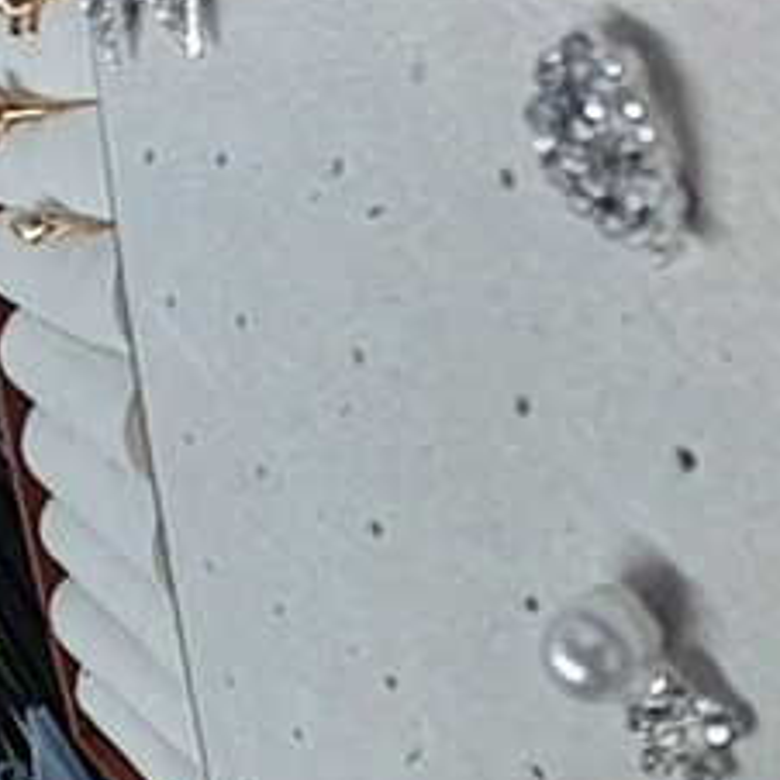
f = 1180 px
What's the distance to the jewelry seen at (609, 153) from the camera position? 5.8 centimeters
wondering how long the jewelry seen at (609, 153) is 1.2 centimeters
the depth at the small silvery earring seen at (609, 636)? 6.8 centimeters
